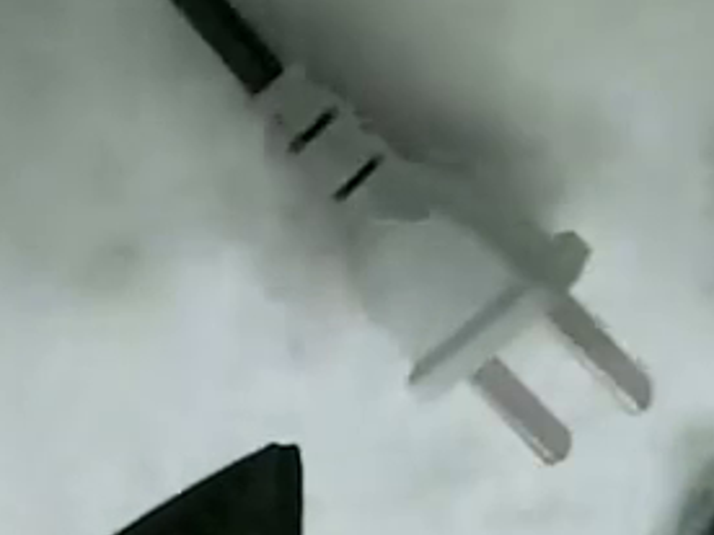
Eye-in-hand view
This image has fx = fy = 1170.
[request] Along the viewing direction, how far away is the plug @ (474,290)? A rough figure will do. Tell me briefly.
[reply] It's about 13 cm away.
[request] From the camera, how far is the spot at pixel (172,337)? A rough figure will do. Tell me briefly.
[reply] Its depth is about 15 cm.
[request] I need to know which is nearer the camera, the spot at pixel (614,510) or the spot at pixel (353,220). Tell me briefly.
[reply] Pretty sure it's the spot at pixel (353,220).
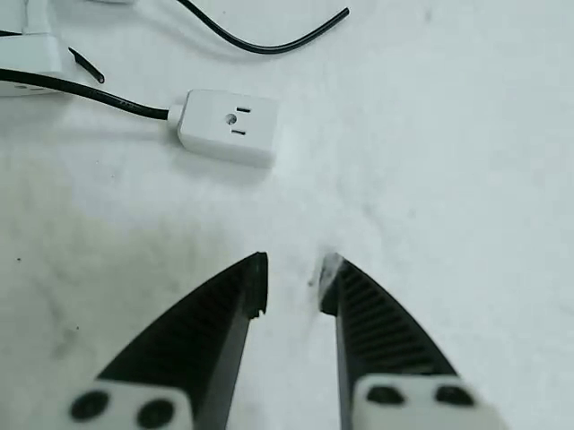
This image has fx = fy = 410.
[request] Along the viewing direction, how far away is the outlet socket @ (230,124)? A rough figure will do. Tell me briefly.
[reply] It's about 20 cm away.
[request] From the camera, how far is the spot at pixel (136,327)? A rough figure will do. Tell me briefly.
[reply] Its depth is about 19 cm.
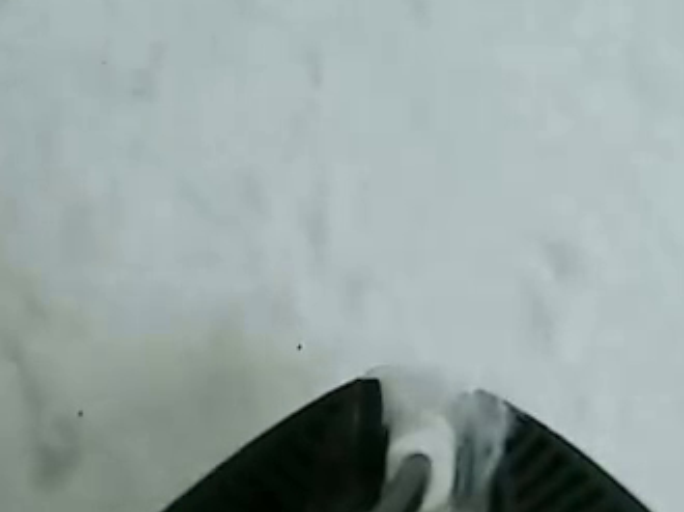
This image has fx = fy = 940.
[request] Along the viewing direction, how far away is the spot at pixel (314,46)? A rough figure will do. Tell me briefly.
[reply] It's about 23 cm away.
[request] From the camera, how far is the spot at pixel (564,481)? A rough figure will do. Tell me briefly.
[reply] Its depth is about 11 cm.
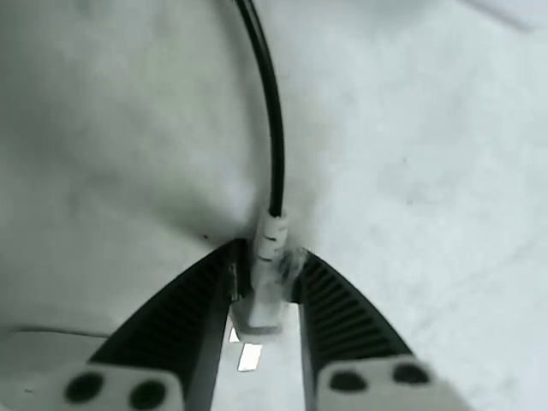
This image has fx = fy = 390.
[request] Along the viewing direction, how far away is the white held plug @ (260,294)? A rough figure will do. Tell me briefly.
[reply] It's about 12 cm away.
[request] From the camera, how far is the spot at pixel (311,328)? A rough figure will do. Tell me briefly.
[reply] Its depth is about 10 cm.
